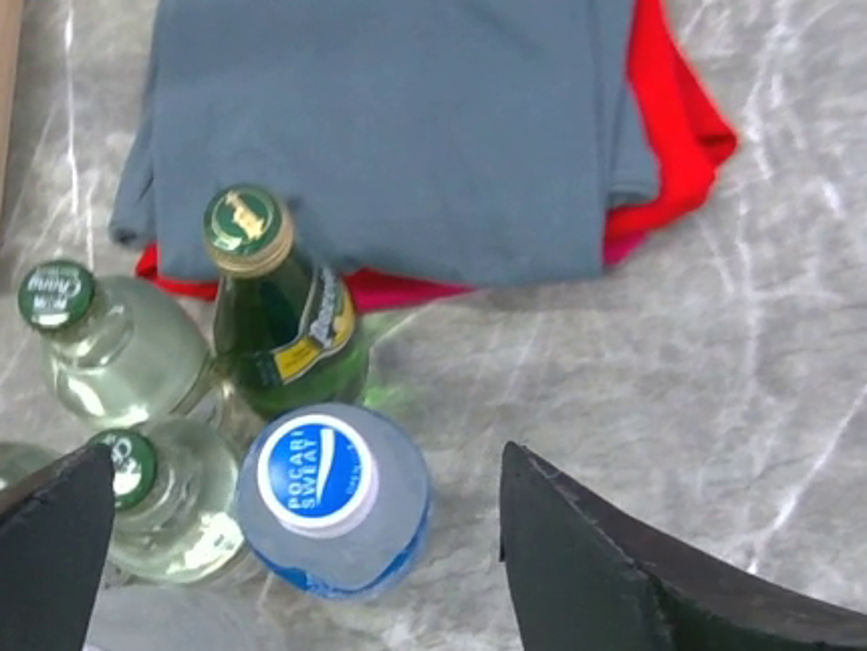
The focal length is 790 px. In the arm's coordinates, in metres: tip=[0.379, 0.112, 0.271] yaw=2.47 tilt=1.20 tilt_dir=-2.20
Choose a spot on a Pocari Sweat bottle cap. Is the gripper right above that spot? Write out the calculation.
Pocari Sweat bottle cap: at (317, 468)
Where the gripper would land: (332, 508)
Gap right in the picture ≈ -0.004 m
Gap up in the picture ≈ 0.010 m
Picture right, in the arm's axes = (cos(yaw), sin(yaw)) = (cos(2.47), sin(2.47)) = (-0.783, 0.622)
Picture up, in the arm's axes = (-sin(yaw), cos(yaw)) = (-0.622, -0.783)
Move = gap right * picture right + gap up * picture up = -0.004 * (-0.783, 0.622) + 0.010 * (-0.622, -0.783) = (-0.003, -0.010) m
Goal = tip + move = (0.379, 0.112) + (-0.003, -0.010) = (0.376, 0.102) m
Length of the move = sqrt((-0.003)^2 + (-0.010)^2) = 0.010 m
Lined up (within 0.02 m)? 0.010 < 0.02, so yes
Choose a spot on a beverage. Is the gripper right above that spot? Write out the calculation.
Beverage: at (289, 341)
Where the gripper would land: (332, 508)
Gap right in the picture ≈ -0.026 m
Gap up in the picture ≈ 0.075 m
Picture right, in the arm's axes = (cos(yaw), sin(yaw)) = (cos(2.47), sin(2.47)) = (-0.783, 0.622)
Picture up, in the arm's axes = (-sin(yaw), cos(yaw)) = (-0.622, -0.783)
Move = gap right * picture right + gap up * picture up = -0.026 * (-0.783, 0.622) + 0.075 * (-0.622, -0.783) = (-0.026, -0.075) m
Goal = tip + move = (0.379, 0.112) + (-0.026, -0.075) = (0.353, 0.037) m
Length of the move = sqrt((-0.026)^2 + (-0.075)^2) = 0.079 m
Lined up (within 0.02 m)? 0.079 >= 0.02, so no
